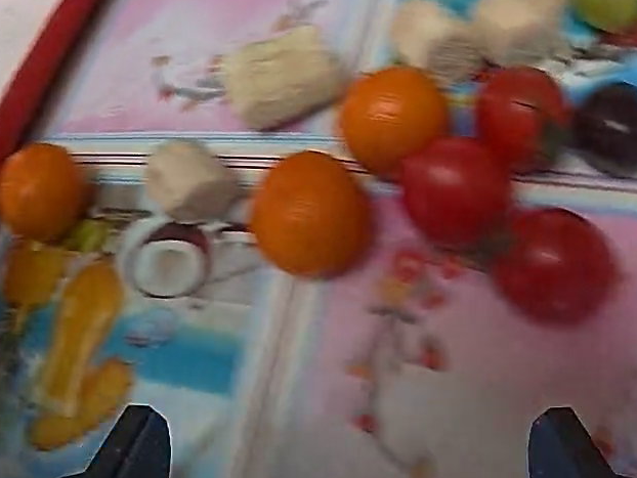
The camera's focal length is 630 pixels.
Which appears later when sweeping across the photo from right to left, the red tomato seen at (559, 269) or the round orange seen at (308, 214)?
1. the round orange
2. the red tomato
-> 1
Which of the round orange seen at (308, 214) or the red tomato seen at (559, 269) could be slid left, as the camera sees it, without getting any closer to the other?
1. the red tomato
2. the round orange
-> 2
